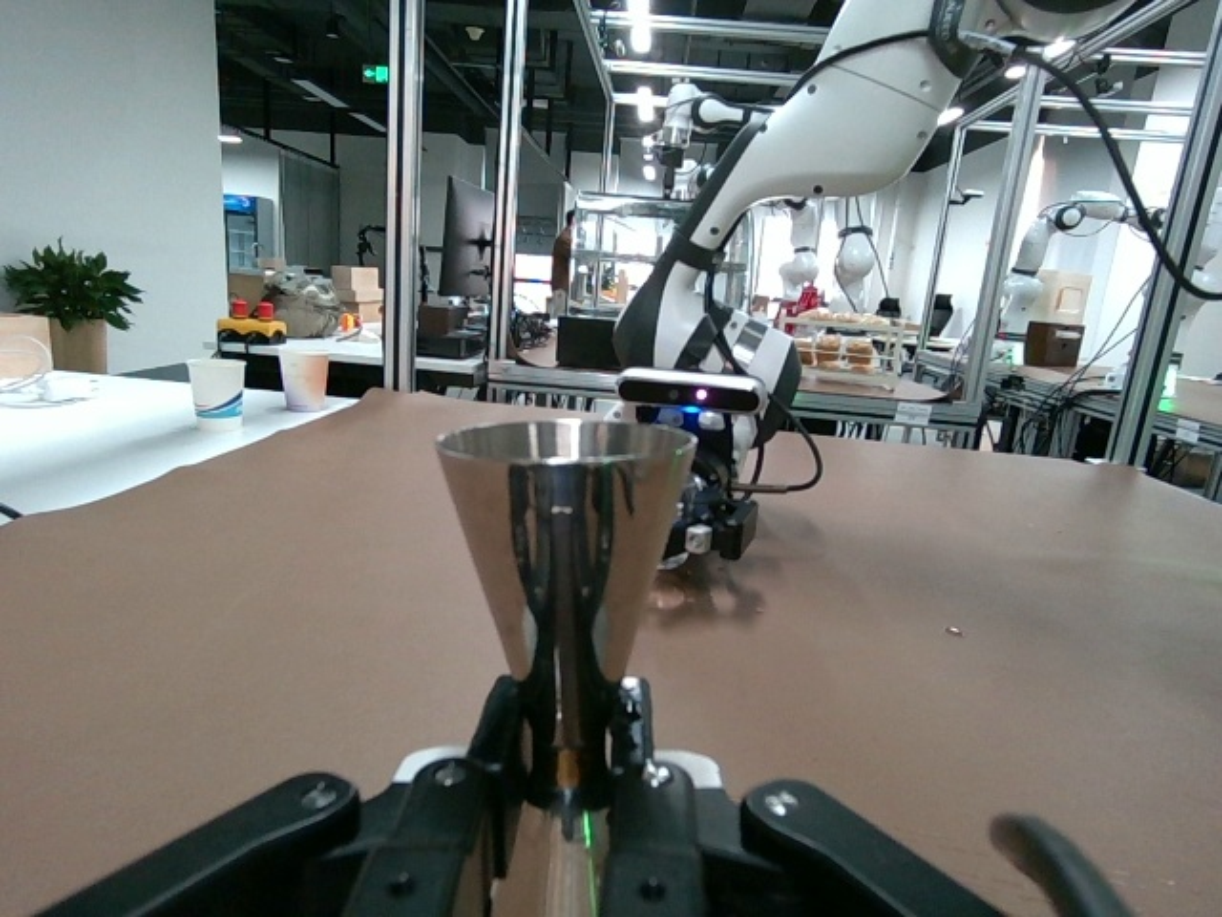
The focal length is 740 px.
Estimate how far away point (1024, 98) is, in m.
1.635
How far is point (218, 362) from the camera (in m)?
0.930
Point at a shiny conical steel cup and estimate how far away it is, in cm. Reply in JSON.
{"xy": [562, 501], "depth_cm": 11.3}
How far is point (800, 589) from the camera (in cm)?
55.4
